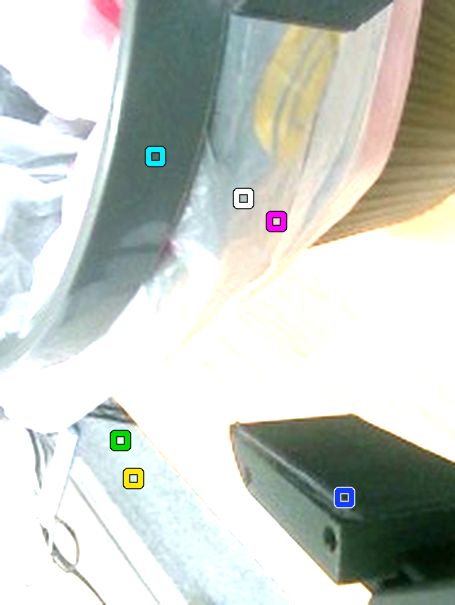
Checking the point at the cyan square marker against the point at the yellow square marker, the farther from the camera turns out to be the point at the yellow square marker.
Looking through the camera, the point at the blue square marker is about 7.5 cm away.
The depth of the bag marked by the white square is 13.7 cm.
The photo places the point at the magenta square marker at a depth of 15.4 cm.
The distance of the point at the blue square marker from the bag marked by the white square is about 8.2 cm.
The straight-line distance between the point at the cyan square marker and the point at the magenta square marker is 4.6 cm.
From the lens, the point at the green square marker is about 176.4 cm away.
